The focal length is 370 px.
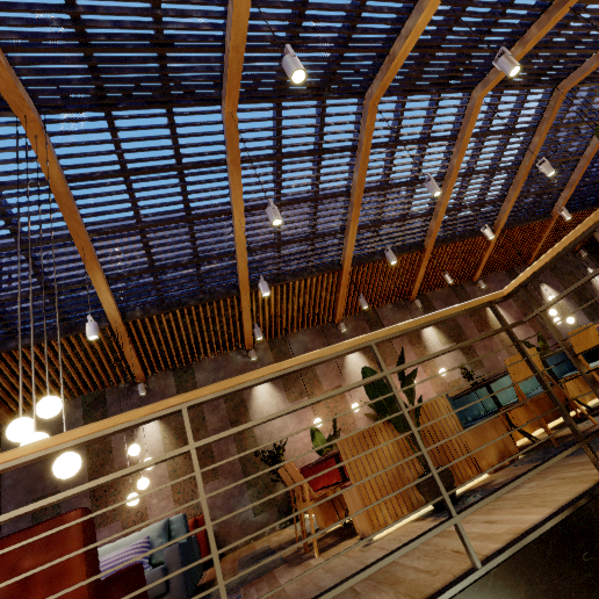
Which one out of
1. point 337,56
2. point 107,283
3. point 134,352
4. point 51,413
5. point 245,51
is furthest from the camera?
point 134,352

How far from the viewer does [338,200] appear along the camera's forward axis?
8183 mm

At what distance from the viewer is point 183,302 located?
335 inches

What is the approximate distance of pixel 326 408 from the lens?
32.4 ft

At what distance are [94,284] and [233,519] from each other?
569 centimetres

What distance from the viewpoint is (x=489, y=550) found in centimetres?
182

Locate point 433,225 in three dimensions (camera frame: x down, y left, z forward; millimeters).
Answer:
(-2026, -3676, 9753)

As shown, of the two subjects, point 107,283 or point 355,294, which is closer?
point 107,283

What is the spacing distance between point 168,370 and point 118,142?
19.1 feet

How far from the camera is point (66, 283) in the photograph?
727cm

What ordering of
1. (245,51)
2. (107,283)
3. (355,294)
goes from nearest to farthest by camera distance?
(245,51) → (107,283) → (355,294)

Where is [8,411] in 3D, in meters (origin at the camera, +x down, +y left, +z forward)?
(2.37, 6.24, 8.77)

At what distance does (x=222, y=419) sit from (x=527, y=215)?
1104 centimetres

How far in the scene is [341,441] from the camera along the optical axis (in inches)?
138

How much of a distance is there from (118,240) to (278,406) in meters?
28.4

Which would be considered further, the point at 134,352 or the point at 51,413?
the point at 134,352

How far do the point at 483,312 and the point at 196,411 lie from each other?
926 centimetres

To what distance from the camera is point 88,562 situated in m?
1.59

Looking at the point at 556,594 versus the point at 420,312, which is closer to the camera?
the point at 556,594

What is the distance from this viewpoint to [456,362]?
11023 millimetres

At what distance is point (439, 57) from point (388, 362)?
7.65 m

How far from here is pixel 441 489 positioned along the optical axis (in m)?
1.76

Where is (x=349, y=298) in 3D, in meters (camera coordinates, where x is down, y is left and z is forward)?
(-0.05, -1.50, 10.72)
